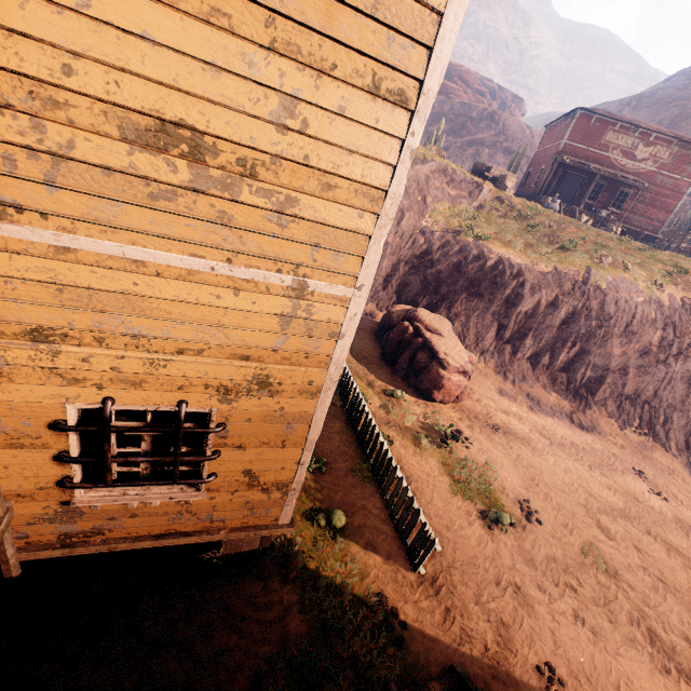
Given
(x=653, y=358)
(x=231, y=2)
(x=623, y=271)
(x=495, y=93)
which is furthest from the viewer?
(x=495, y=93)

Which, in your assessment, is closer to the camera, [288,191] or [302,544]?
[288,191]

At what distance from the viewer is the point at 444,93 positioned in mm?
59156

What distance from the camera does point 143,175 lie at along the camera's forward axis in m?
2.65

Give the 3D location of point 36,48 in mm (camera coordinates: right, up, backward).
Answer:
(-1943, 1868, -2170)

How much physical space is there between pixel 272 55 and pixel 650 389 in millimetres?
18390

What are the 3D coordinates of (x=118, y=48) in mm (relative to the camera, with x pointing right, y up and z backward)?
(-1489, 1949, -2264)

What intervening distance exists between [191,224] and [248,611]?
553 cm

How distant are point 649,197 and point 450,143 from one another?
34241 millimetres

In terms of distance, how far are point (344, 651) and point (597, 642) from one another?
16.0ft

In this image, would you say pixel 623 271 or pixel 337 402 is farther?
pixel 623 271

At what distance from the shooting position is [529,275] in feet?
52.7

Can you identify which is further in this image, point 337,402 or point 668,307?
point 668,307

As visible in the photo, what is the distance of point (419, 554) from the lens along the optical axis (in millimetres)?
6426

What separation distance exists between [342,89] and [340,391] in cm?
850

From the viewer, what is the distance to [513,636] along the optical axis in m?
5.99

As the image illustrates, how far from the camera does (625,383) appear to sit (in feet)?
48.3

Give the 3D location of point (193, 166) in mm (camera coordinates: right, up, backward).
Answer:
(-1195, 1408, -2723)

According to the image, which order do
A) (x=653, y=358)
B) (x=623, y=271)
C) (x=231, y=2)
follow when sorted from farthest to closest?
1. (x=623, y=271)
2. (x=653, y=358)
3. (x=231, y=2)

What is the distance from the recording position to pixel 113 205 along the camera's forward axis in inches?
107

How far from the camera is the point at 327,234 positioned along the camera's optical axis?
3291 mm

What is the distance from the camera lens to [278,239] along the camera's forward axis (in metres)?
3.19

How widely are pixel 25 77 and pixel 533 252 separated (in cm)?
1963
